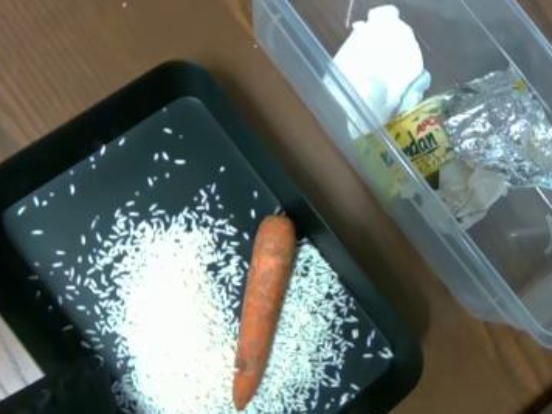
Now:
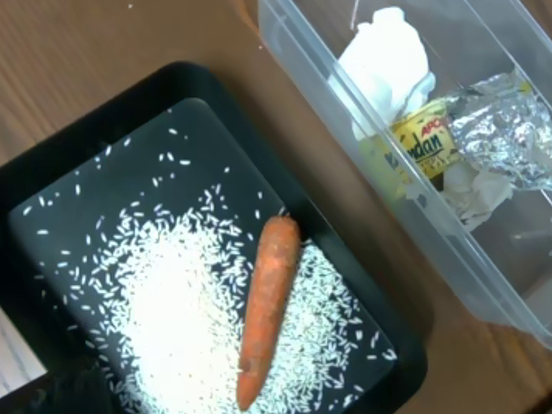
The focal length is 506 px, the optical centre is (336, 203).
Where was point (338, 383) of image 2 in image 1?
[334, 382]
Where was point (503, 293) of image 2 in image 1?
[498, 291]
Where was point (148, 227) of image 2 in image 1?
[143, 226]
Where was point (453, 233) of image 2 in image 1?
[449, 231]
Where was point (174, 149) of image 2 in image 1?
[169, 148]
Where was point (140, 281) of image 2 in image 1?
[135, 281]
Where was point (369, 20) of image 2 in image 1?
[364, 19]
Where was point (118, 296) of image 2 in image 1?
[114, 296]
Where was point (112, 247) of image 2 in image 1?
[107, 247]
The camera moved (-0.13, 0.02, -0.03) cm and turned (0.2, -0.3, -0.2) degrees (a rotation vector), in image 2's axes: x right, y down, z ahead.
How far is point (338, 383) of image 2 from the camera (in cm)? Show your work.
Same point in image 1: (334, 382)
Lens distortion: small
Without the rotation = (334, 382) rotated by (-0.2, 0.3, 0.2) degrees = (336, 384)
Disparity in x = 336 - 338 = -2 px, too small to triangulate
Estimated depth ~ 35.5 cm
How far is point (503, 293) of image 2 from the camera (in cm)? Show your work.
Same point in image 1: (498, 291)
Lens distortion: small
Without the rotation = (498, 291) rotated by (-0.2, 0.3, 0.2) degrees = (501, 294)
Disparity in x = 501 - 503 = -2 px, too small to triangulate
Estimated depth ~ 29.1 cm
